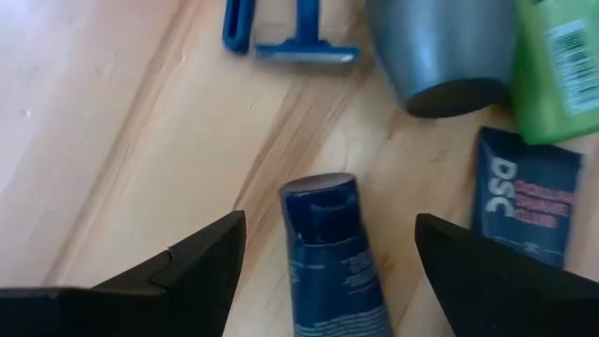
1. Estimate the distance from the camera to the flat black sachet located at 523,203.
12.1 centimetres.
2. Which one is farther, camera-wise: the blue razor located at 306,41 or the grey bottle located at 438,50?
The blue razor.
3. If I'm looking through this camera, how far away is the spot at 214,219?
12.6 centimetres.
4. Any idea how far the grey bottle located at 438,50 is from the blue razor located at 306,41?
4.7 centimetres.
